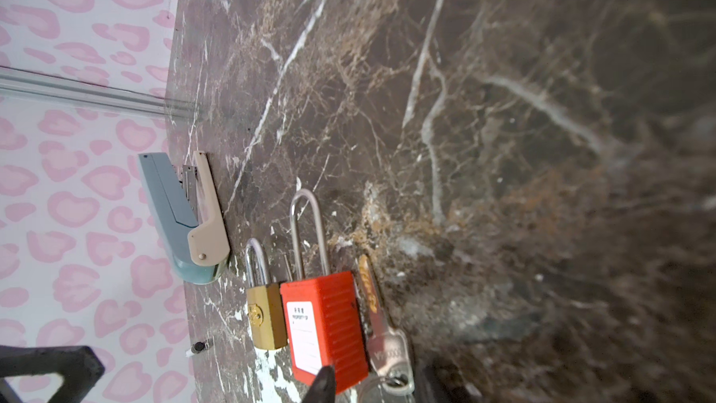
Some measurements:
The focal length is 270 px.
Operator: Which side of the brass padlock near (263, 295), left or right, should a spoon go if it must sit between the brass padlock near (263, 295) and the key near (388, 349) in the picture?
Robot: Right.
Operator: If the two were slid sideways, each keeping its distance from the camera, until they overlapped in the picture, which of the key near (388, 349) or the brass padlock near (263, 295) would be partly hidden?
Robot: The brass padlock.
Operator: From the camera's view, can you rule out the key near (388, 349) being to the right of the brass padlock near (263, 295)?
Robot: No.
